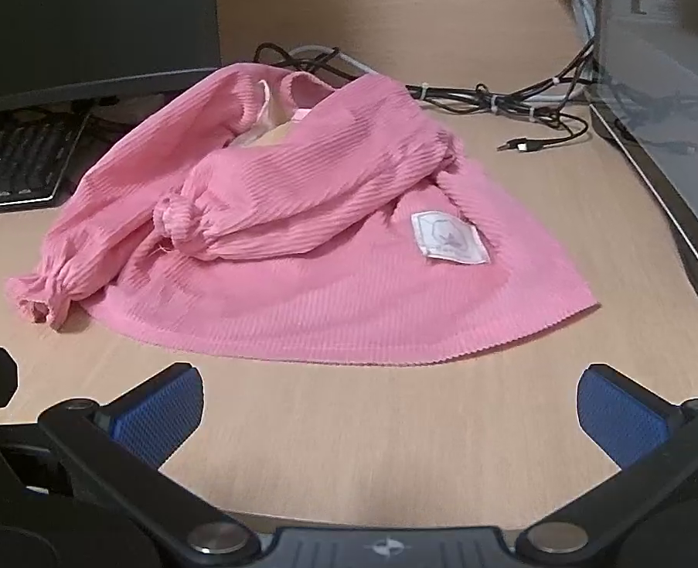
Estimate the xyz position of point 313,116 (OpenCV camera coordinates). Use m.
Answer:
(-0.029, -0.134, 0.449)

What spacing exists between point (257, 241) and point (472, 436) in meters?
0.191

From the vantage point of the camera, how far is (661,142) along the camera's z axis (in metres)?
0.374

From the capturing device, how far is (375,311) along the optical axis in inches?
12.85

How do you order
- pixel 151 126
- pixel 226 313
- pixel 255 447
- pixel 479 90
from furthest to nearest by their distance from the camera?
pixel 479 90 → pixel 151 126 → pixel 226 313 → pixel 255 447

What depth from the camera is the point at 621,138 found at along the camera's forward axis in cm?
47.8

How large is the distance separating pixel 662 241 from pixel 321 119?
278 millimetres

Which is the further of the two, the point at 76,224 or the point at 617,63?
the point at 617,63

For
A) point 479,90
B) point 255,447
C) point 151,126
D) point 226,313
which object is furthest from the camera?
point 479,90

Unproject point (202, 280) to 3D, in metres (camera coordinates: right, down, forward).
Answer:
(-0.096, -0.001, 0.371)

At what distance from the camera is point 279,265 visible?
37.2 cm

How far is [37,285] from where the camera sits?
0.333 metres

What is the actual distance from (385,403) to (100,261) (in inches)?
8.19

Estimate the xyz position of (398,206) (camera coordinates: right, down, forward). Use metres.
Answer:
(0.035, -0.055, 0.404)

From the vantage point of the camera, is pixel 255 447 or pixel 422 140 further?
pixel 422 140

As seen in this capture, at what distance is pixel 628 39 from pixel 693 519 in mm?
488

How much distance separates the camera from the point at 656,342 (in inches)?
11.39

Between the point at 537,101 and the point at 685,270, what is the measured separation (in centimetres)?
33.5

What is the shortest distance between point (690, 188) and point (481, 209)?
145 millimetres

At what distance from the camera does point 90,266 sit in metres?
0.346

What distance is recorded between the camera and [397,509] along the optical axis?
226 mm

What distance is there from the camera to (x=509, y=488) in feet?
0.747
